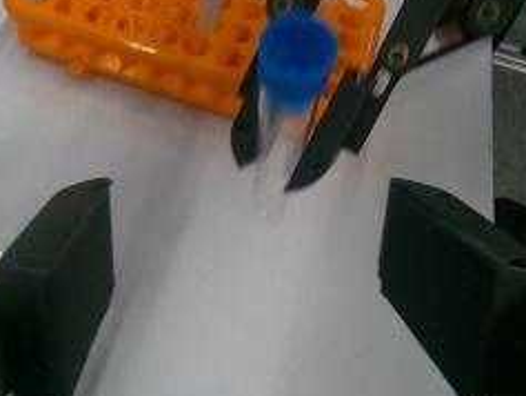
Say the depth of point 254,107. Answer in millimeters.
142 millimeters
Say the depth of the tube @ 285,103. Answer in millimeters.
107 millimeters
Say the depth of point 249,243. Answer in millimeters.
302 millimeters
Say the depth of point 207,181. Answer in millimeters.
315 millimeters
Say the depth of point 141,330. Answer in millimeters.
266 millimeters
Say the depth of point 460,221. Answer in millimeters.
85 millimeters
